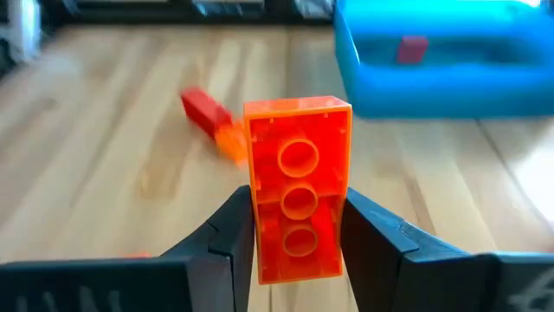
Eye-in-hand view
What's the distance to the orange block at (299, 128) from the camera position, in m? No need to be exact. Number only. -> 0.08
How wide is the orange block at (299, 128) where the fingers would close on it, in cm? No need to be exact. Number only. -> 3
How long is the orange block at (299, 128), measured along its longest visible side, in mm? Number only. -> 63
